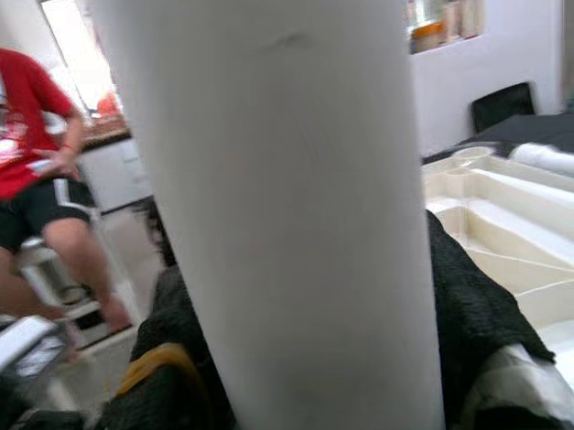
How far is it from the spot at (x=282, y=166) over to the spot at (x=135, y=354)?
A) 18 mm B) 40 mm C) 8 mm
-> B
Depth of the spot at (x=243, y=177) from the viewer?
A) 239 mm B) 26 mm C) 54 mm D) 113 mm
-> C
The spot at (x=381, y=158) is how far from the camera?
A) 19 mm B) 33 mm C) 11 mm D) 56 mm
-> D
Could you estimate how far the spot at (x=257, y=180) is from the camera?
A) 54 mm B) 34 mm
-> A
